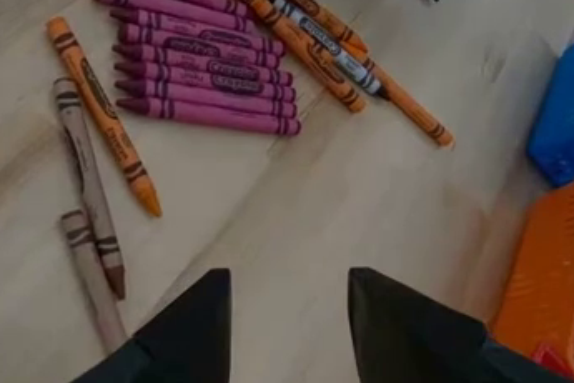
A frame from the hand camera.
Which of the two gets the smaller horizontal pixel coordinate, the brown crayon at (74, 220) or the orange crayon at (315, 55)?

The brown crayon

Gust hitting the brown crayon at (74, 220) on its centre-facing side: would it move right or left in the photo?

Left

